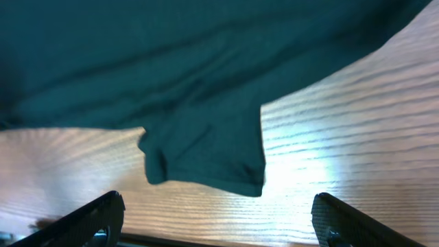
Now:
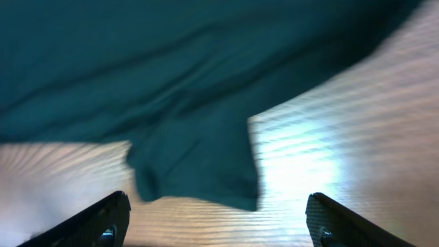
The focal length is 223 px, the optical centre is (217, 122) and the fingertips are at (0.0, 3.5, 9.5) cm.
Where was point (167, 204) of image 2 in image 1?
[171, 188]
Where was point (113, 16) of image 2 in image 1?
[139, 15]
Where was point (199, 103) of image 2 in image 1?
[213, 93]
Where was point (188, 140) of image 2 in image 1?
[199, 126]
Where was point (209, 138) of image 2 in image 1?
[220, 125]
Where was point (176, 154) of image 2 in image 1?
[186, 140]
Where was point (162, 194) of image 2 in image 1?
[169, 178]
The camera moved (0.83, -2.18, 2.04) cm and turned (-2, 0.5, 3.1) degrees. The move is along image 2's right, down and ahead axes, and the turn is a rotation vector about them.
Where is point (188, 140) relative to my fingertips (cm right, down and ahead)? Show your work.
Match in image 1: (199, 126)
Lens distortion: small
Without the rotation = (199, 126) rotated by (2, -0.5, -3.1) degrees = (197, 119)
Shift in y = 119 - 140 = -21 px
Pixels from centre = 119 - 122 = -3 px
Depth = (focal length * move down - pixels from centre * move ahead) / shift = (223 * (-2.18) - (-3) * 2.04) / (-21) = (-486.14 - (-6.12)) / (-21) = -480.02 / (-21) = 22.9 cm
Right of the camera = (x - centre x) * depth / focal length = (188 - 217) * 22.9 / 223 = -3.0 cm
Down from the camera = (y - centre y) * depth / focal length = (140 - 122) * 22.9 / 223 = 1.8 cm
From the fingertips = (right, down, depth) - fingertips = (-3.0, 1.8, 22.9) - (0.0, 3.5, 9.5) = (-3.0, -1.7, 13.4) cm
Between the fingers? no
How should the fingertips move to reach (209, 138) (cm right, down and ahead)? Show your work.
Match in image 1: (220, 125)
Lens distortion: small
Without the rotation = (220, 125) rotated by (2, -0.5, -3.1) degrees = (218, 117)
Shift in y = 117 - 138 = -21 px
Pixels from centre = 117 - 122 = -5 px
Depth = (focal length * move down - pixels from centre * move ahead) / shift = (223 * (-2.18) - (-5) * 2.04) / (-21) = (-486.14 - (-10.2)) / (-21) = -475.94 / (-21) = 22.7 cm
Right of the camera = (x - centre x) * depth / focal length = (209 - 217) * 22.7 / 223 = -0.8 cm
Down from the camera = (y - centre y) * depth / focal length = (138 - 122) * 22.7 / 223 = 1.6 cm
From the fingertips = (right, down, depth) - fingertips = (-0.8, 1.6, 22.7) - (0.0, 3.5, 9.5) = (-0.8, -1.9, 13.2) cm
Between the fingers? no
